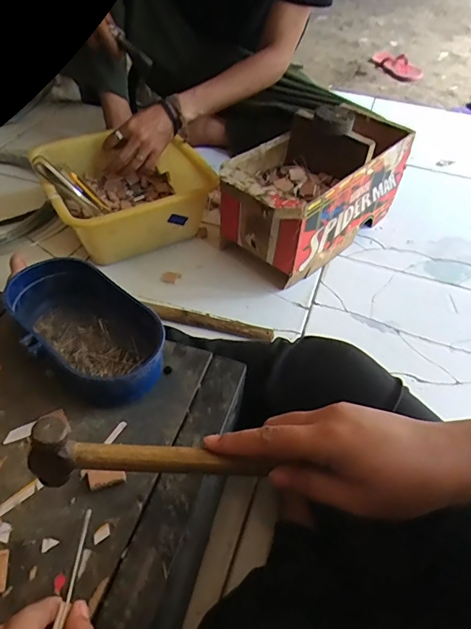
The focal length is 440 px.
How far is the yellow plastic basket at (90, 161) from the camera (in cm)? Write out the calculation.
Opposite edges: (40, 181), (218, 181)
Real size: about 32.7 cm
Apparent size = 218 - 40 = 178 px
Depth = focal length * real size / apparent size = 440 * 32.7 / 178 = 80.8 cm
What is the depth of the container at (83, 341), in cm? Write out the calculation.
Opposite edges: (12, 275), (154, 384)
Real size: about 15.7 cm
Apparent size = sqrt((154 - 12)^2 + (384 - 275)^2) = 179 px
Depth = focal length * real size / apparent size = 440 * 15.7 / 179 = 38.6 cm
